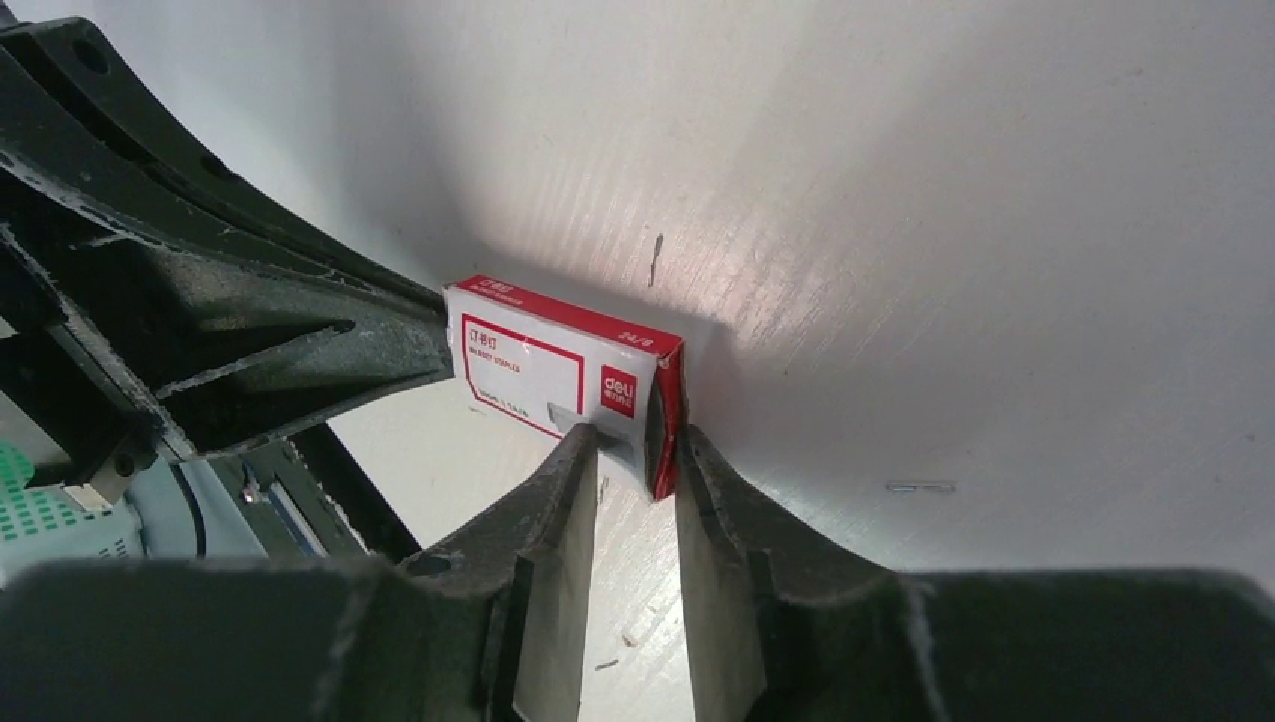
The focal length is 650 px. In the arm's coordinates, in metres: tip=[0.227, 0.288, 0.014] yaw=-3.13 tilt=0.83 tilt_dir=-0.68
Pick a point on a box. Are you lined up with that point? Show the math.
Box: at (560, 364)
Spot straight below the gripper: (635, 435)
Error right in the picture ~ -0.017 m
Error up in the picture ~ 0.015 m
Picture right, in the arm's axes = (cos(yaw), sin(yaw)) = (cos(-3.13), sin(-3.13)) = (-1.000, -0.012)
Picture up, in the arm's axes = (-sin(yaw), cos(yaw)) = (0.012, -1.000)
Move = error right * picture right + error up * picture up = -0.017 * (-1.000, -0.012) + 0.015 * (0.012, -1.000) = (0.017, -0.015) m
Target = tip + move = (0.227, 0.288) + (0.017, -0.015) = (0.244, 0.273) m
Distance to move = sqrt(0.017**2 + (-0.015)**2) = 0.023 m
Lined up (within 0.02 m)? 0.023 >= 0.02, so no
